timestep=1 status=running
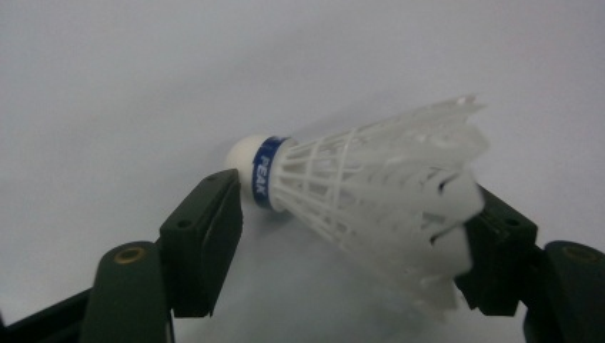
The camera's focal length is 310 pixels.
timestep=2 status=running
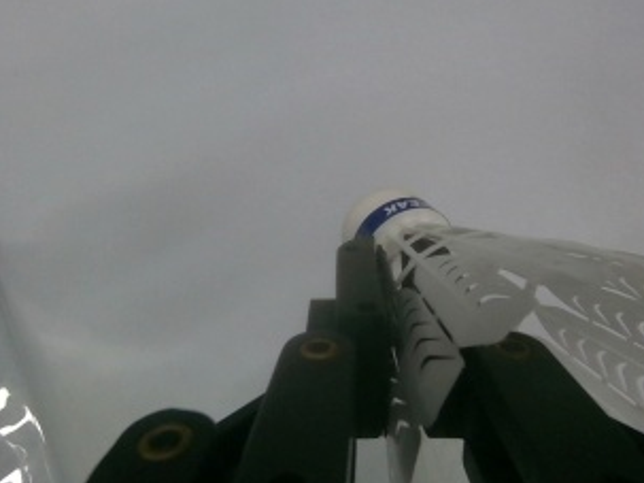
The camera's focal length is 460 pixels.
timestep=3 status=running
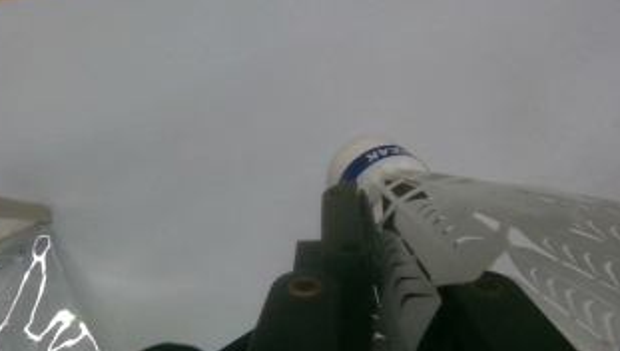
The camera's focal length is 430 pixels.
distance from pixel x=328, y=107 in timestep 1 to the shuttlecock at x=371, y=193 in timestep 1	0.076 metres
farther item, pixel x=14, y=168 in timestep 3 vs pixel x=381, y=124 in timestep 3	pixel x=381, y=124 in timestep 3
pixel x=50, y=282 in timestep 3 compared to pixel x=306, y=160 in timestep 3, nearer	pixel x=50, y=282 in timestep 3
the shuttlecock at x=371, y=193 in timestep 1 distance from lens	0.072 metres
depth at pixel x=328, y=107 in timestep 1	0.140 metres
